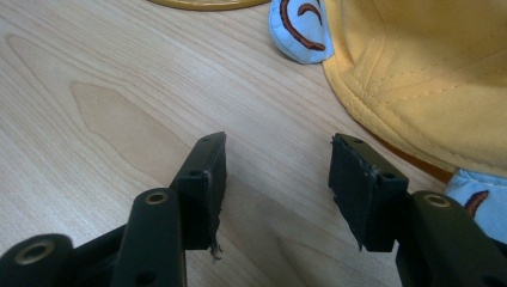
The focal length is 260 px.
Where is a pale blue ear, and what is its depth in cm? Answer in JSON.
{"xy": [298, 20], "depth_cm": 12.8}
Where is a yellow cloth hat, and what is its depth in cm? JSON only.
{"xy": [416, 66], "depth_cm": 11.3}
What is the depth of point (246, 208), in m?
0.106
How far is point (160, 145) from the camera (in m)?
0.119
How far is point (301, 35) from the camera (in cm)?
12.8
